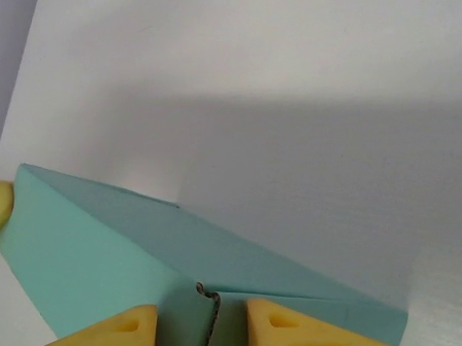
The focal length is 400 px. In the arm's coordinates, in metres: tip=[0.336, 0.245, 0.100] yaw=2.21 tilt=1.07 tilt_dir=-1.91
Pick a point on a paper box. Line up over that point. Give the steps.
Paper box: at (92, 249)
Where the gripper would land: (203, 325)
Gap right in the image ≈ -0.042 m
Gap up in the image ≈ 0.022 m
Image right, in the arm's axes = (cos(yaw), sin(yaw)) = (cos(2.21), sin(2.21)) = (-0.597, 0.803)
Image up, in the arm's axes = (-sin(yaw), cos(yaw)) = (-0.803, -0.597)
Move = gap right · image right + gap up · image up = -0.042 · (-0.597, 0.803) + 0.022 · (-0.803, -0.597) = (0.007, -0.047) m
Target = tip + move = (0.336, 0.245) + (0.007, -0.047) = (0.343, 0.198) m
Length of the move = √(0.007² + (-0.047)²) = 0.048 m
Lined up before moving (within 0.02 m)? 0.048 ≥ 0.02, so no
